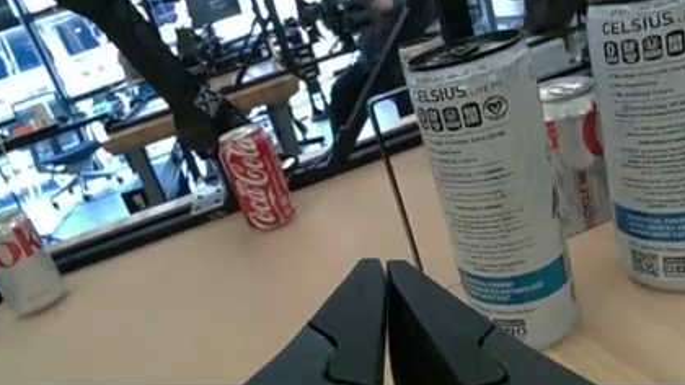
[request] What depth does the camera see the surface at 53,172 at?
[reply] 443 cm
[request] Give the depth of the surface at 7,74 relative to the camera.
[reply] 425 cm
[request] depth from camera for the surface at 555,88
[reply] 42 cm
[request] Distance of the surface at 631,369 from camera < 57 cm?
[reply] yes
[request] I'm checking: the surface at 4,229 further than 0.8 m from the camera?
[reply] no
